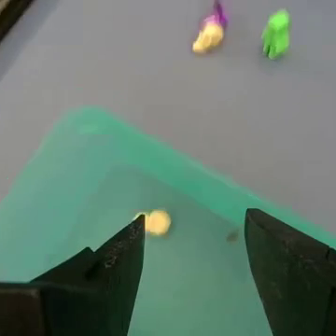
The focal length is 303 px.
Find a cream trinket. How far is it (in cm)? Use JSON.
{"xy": [157, 222], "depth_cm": 19.4}
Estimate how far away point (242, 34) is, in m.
0.231
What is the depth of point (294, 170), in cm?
19.6
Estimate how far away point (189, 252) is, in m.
0.193
